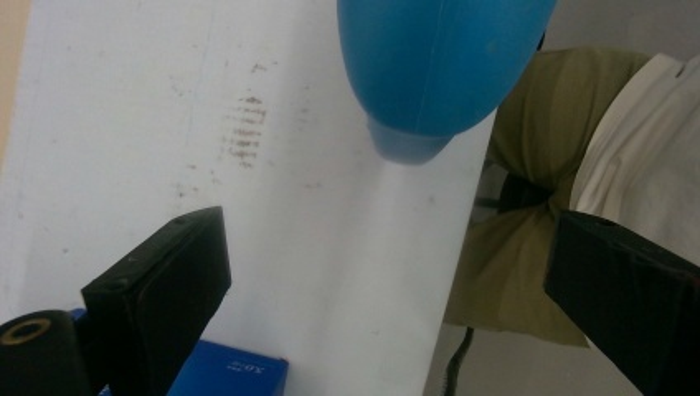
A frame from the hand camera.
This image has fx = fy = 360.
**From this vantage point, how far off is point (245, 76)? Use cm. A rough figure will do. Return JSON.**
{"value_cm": 37}

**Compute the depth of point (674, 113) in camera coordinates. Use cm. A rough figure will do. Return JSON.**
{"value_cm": 37}

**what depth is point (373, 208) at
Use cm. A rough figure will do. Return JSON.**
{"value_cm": 36}

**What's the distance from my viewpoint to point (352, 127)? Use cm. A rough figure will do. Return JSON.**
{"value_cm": 36}

